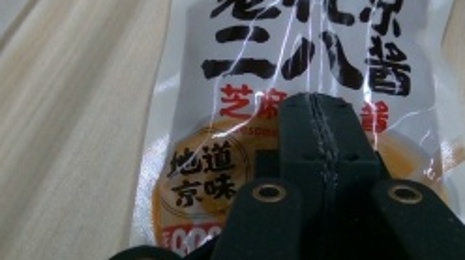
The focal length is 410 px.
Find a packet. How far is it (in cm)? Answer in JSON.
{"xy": [312, 4], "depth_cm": 11.2}
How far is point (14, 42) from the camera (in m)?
0.119
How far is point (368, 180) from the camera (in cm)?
7.3
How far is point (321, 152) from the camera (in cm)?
7.5
